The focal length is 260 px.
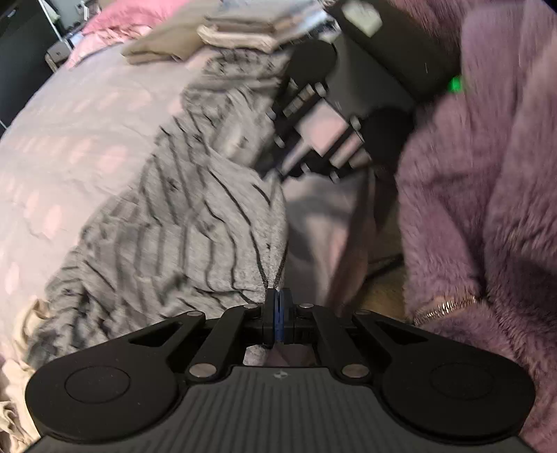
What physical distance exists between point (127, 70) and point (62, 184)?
41.1 cm

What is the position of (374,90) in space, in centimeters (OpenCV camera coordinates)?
(7.4, -11.1, 17.3)

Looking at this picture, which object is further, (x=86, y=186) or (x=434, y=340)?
(x=86, y=186)

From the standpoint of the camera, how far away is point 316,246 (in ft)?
0.922

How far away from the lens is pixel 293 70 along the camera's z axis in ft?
0.631

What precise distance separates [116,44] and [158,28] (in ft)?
1.184

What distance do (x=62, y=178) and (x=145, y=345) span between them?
52.3cm

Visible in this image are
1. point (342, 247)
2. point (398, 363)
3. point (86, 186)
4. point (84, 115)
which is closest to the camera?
point (398, 363)

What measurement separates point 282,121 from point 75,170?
0.438m

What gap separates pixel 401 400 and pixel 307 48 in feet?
0.756

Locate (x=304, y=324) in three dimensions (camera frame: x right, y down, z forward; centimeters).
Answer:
(1.0, 4.0, 10.5)

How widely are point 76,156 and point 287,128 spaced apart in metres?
0.475

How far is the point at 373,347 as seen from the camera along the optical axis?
0.262 ft

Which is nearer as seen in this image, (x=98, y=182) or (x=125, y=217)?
(x=125, y=217)

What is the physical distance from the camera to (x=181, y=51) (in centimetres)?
50.4

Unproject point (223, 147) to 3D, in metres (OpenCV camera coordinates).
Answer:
(-0.078, -0.113, 0.329)

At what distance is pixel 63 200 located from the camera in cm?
35.1

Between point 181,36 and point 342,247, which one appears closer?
point 342,247

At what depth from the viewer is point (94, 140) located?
412 mm

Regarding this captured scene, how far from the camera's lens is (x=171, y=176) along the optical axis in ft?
0.951

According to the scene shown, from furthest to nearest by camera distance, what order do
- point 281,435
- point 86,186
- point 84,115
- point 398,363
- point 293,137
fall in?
point 84,115 → point 86,186 → point 293,137 → point 398,363 → point 281,435

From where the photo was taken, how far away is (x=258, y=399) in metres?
0.054

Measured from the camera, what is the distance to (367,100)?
180 millimetres
